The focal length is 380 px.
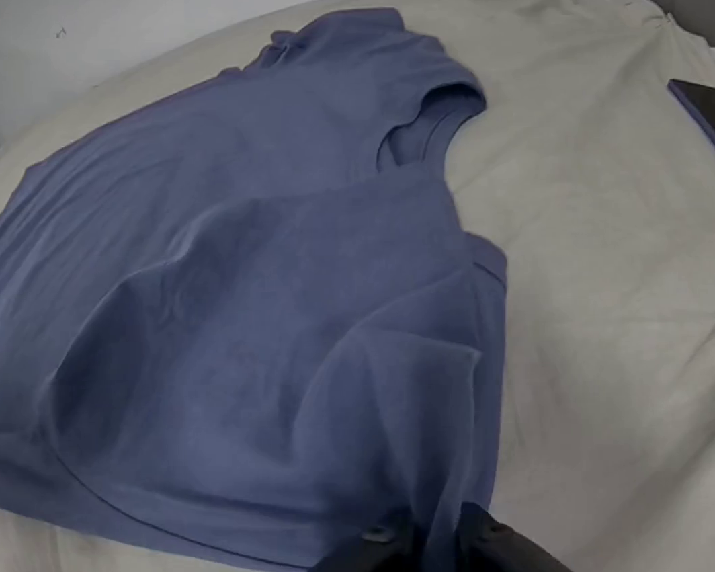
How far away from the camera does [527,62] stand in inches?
11.75

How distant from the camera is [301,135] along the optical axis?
274 millimetres

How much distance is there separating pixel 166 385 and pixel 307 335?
84 millimetres

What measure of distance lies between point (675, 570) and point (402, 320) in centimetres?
14.3

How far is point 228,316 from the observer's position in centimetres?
19.2

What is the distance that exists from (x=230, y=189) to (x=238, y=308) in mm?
102

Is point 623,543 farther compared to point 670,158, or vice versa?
point 670,158

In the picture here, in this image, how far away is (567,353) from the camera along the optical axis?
13.3 centimetres

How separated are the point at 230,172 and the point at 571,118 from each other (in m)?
0.24

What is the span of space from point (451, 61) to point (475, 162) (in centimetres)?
14.8

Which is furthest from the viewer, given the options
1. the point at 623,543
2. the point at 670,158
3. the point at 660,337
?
the point at 670,158

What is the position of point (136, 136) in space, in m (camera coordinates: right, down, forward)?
(-0.256, -0.174, 0.379)

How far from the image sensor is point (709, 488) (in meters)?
0.08

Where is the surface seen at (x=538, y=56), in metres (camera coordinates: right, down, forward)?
(0.160, -0.232, 0.305)

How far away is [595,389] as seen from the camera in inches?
4.75

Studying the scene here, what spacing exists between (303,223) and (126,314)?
11.3cm

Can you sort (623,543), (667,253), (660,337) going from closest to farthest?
(623,543) → (660,337) → (667,253)

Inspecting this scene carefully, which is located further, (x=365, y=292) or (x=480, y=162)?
(x=480, y=162)

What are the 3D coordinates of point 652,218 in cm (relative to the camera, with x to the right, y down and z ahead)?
(15.5, -4.3, 16.2)

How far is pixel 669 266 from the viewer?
0.465 ft

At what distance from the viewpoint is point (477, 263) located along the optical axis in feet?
0.55

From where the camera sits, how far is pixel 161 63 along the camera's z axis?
72.4 cm

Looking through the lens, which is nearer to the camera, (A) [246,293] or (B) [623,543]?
(B) [623,543]
